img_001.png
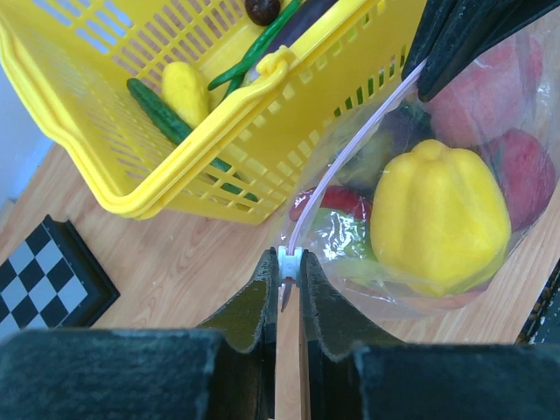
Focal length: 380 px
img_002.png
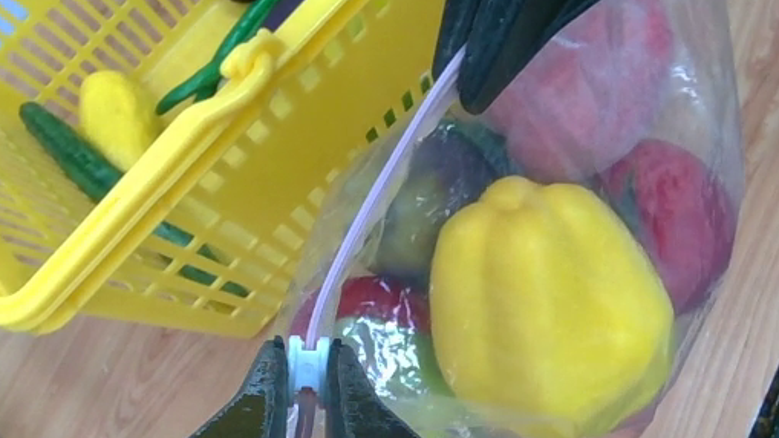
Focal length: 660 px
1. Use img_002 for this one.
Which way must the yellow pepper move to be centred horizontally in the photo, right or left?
Left.
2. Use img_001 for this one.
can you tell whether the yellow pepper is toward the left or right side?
Right.
